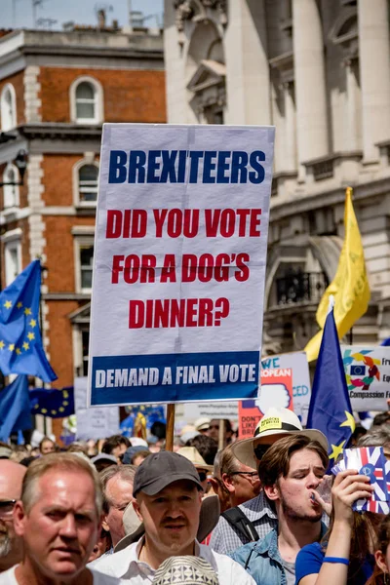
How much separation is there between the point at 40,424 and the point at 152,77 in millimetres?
12929

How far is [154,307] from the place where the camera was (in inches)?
303

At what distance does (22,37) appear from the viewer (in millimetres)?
54406

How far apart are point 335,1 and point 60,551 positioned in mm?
30947

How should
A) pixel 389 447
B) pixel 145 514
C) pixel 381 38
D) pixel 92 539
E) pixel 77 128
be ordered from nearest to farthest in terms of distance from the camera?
1. pixel 92 539
2. pixel 145 514
3. pixel 389 447
4. pixel 381 38
5. pixel 77 128

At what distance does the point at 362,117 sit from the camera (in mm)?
32781

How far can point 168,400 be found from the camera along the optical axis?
7578 millimetres

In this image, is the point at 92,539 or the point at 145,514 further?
the point at 145,514

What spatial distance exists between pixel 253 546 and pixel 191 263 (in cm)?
150

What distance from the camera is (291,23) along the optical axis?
36688 millimetres

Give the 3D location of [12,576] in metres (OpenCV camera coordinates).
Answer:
(-0.53, 0.82, 4.78)

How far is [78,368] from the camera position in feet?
174

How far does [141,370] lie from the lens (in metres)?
7.61

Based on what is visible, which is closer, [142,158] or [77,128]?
[142,158]

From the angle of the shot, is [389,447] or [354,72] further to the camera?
[354,72]

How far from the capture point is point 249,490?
877 cm

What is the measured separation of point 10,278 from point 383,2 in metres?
25.9

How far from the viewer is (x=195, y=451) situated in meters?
11.6

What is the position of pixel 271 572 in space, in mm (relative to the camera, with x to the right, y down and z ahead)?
(314, 1151, 6770)

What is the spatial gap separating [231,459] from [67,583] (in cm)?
415

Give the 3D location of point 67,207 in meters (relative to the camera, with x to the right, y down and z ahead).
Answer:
(-4.25, -2.85, 55.00)

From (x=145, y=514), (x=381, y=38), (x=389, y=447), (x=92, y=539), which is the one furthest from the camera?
(x=381, y=38)

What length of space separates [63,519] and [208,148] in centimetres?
345
